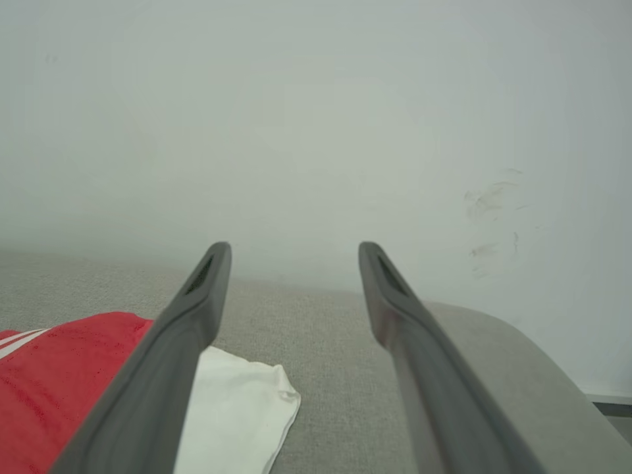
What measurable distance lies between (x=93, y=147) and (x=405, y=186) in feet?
1.742

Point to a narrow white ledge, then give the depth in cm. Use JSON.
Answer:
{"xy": [622, 399], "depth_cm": 75.2}

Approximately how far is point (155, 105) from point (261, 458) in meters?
0.505

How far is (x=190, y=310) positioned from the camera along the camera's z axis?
0.264ft

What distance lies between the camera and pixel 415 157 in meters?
0.532

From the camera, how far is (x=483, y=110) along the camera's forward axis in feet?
1.668

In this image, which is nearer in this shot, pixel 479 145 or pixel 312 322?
pixel 312 322

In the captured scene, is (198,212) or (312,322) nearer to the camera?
(312,322)

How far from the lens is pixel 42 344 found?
0.717ft

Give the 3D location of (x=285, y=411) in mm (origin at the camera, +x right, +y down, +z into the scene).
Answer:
(-23, 129, 235)

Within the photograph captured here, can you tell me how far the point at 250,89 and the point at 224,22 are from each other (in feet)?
0.319

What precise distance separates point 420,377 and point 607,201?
706 mm

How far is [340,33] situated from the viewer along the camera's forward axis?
1.512 ft

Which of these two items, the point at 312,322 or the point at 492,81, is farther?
the point at 492,81

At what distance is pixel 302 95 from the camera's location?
1.609 feet

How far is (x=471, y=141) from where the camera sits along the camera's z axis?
526 millimetres

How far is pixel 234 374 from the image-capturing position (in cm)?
24.6

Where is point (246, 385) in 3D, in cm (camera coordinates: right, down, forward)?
(-5.4, 11.5, 24.5)
